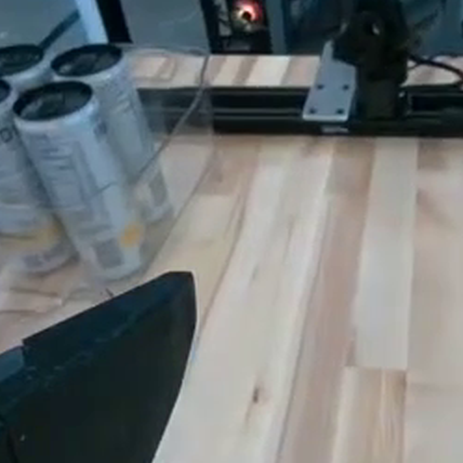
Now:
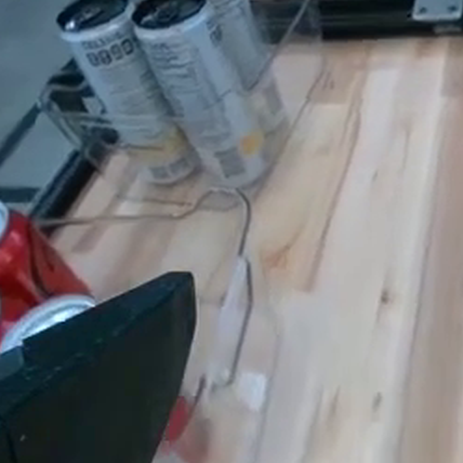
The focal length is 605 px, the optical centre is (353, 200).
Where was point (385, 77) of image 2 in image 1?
[273, 172]
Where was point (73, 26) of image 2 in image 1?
out of view
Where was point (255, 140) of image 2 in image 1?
[136, 231]
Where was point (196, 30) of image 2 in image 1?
[79, 124]
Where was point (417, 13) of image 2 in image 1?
[307, 113]
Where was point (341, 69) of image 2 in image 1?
[230, 162]
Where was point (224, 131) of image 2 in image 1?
[103, 223]
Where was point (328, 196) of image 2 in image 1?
[207, 290]
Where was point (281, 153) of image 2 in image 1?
[163, 244]
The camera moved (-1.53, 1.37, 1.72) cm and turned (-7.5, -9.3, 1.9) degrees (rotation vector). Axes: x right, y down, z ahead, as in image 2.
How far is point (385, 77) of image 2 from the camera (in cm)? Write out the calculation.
In image 1: (273, 172)
Lens distortion: small
Without the rotation = (273, 172) rotated by (7.5, 9.3, -1.9) degrees = (369, 93)
Disparity in x = 369 - 385 = -16 px
Pixels from centre = 369 - 353 = 16 px
Depth = (focal length × move right - pixels from centre × move ahead) / disparity = (605 × (-1.53) - 16 × 1.72) / (-16) = (-925.65 - 27.52) / (-16) = -953.17 / (-16) = 59.6 cm
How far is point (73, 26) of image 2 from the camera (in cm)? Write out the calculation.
In image 1: out of view, so can't triangulate
Depth by eye ≈ 42.8 cm
